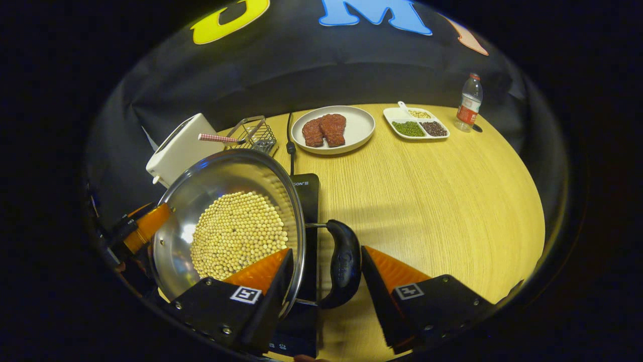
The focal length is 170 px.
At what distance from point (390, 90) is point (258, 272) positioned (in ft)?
1.810

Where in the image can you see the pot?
(220, 174)

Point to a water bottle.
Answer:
[467,103]

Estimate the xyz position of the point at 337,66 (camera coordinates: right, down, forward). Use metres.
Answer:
(0.042, -0.377, 0.334)

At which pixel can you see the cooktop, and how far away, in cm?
(304,188), 24.6 cm

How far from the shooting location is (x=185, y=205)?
211mm

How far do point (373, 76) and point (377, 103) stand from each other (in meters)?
0.105

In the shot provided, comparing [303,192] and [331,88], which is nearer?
[303,192]

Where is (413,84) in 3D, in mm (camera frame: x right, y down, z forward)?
(278, -346, 340)

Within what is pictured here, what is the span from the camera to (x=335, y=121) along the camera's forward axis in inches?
13.75

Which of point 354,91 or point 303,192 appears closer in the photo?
point 303,192

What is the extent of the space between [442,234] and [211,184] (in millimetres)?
376

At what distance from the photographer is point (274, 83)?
0.389 metres

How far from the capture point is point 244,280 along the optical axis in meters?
0.076

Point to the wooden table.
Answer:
(442, 201)

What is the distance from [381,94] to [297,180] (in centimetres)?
40.5

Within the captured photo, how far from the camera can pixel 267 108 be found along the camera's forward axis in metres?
0.476

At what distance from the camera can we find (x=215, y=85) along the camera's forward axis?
358mm

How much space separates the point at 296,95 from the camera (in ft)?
1.418

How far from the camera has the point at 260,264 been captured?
10.0cm
